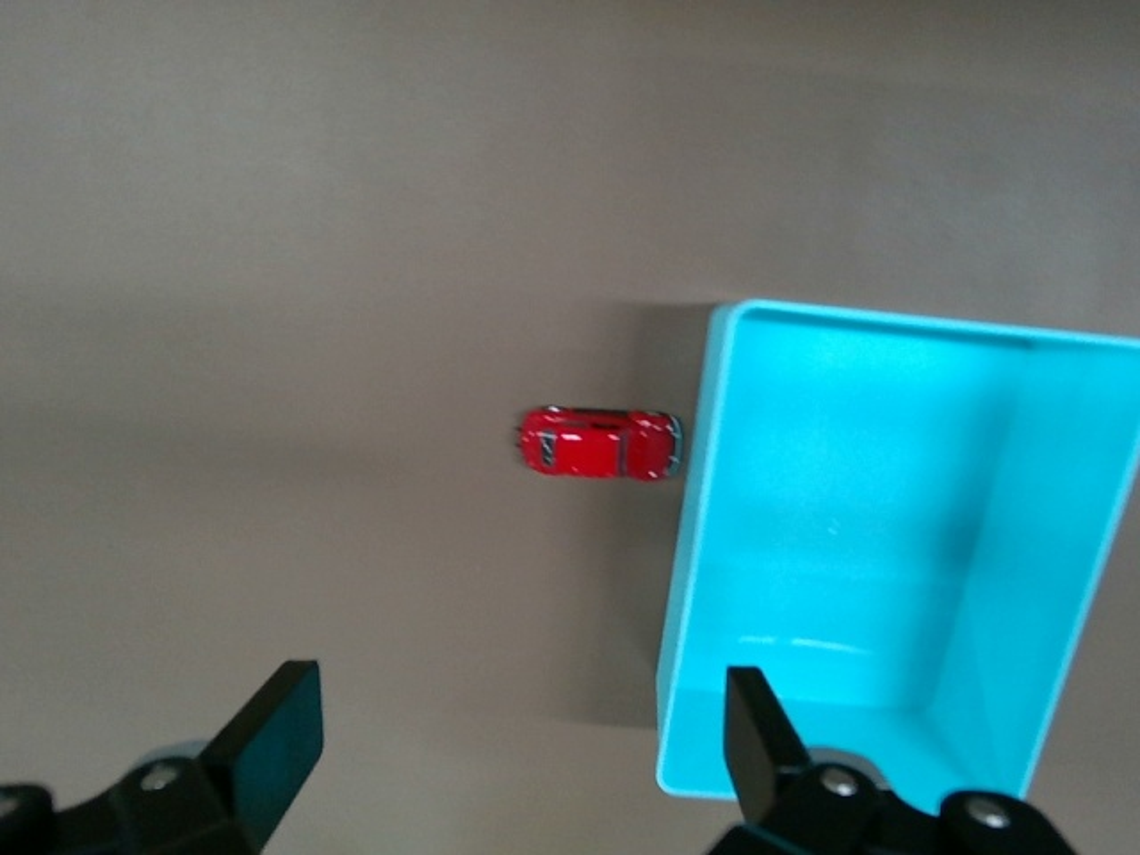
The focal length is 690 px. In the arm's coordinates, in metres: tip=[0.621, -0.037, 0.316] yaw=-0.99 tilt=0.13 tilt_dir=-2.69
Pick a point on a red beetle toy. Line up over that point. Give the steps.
Red beetle toy: pixel (563, 440)
Going straight down, the gripper lands at: (559, 416)
Gap right in the image ≈ 0.003 m
Gap up in the image ≈ -0.012 m
Image right, in the arm's axes = (cos(yaw), sin(yaw)) = (cos(-0.99), sin(-0.99)) = (0.549, -0.836)
Image up, in the arm's axes = (-sin(yaw), cos(yaw)) = (0.836, 0.549)
Move = gap right × image right + gap up × image up = 0.003 × (0.549, -0.836) + (-0.012) × (0.836, 0.549) = (-0.008, -0.009) m
New position = tip + move = (0.621, -0.037) + (-0.008, -0.009) = (0.613, -0.046) m
Distance to move = √((-0.008)² + (-0.009)²) = 0.012 m
Lined up to begin with (within 0.02 m)? 0.012 < 0.02, so yes
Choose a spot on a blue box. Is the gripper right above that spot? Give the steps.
Blue box: pixel (909, 485)
Going straight down, the gripper lands at: (559, 416)
Gap right in the image ≈ 0.241 m
Gap up in the image ≈ -0.056 m
Image right, in the arm's axes = (cos(yaw), sin(yaw)) = (cos(-0.99), sin(-0.99)) = (0.549, -0.836)
Image up, in the arm's axes = (-sin(yaw), cos(yaw)) = (0.836, 0.549)
Move = gap right × image right + gap up × image up = 0.241 × (0.549, -0.836) + (-0.056) × (0.836, 0.549) = (0.085, -0.232) m
New position = tip + move = (0.621, -0.037) + (0.085, -0.232) = (0.706, -0.269) m
Distance to move = √(0.085² + (-0.232)²) = 0.247 m
Lined up (within 0.02 m)? 0.247 ≥ 0.02, so no
